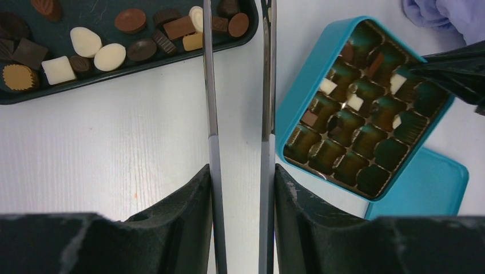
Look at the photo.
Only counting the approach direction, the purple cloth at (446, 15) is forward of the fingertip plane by 11.4 in.
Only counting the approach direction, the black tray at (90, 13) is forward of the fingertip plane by 9.1 in.
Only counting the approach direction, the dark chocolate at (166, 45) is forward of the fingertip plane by 8.0 in.
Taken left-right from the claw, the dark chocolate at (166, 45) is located 3.8 in left.
